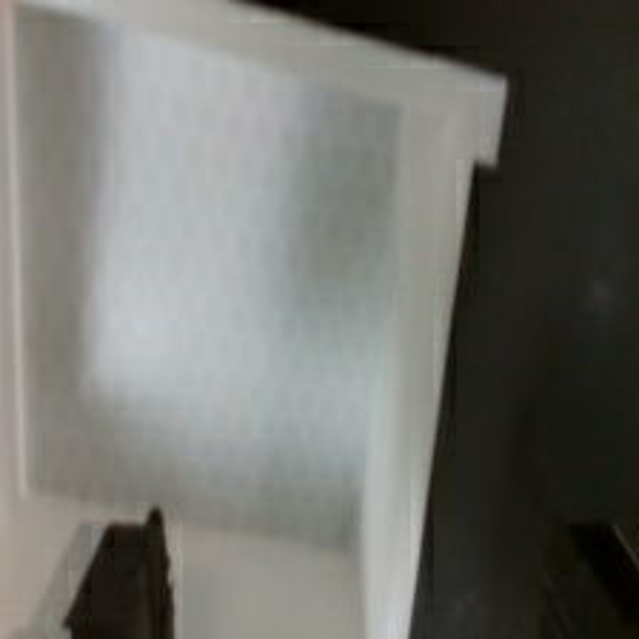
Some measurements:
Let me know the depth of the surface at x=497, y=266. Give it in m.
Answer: 0.124 m, roughly.
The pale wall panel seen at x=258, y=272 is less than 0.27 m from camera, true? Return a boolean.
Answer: True
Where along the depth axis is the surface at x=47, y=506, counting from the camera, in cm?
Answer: The depth is 13.0 cm.
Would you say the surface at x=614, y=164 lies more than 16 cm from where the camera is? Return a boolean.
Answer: False
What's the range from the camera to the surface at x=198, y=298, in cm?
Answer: It's 12.3 cm away.
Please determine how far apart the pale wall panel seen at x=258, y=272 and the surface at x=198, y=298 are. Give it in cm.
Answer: Best guess: 1.7 cm.
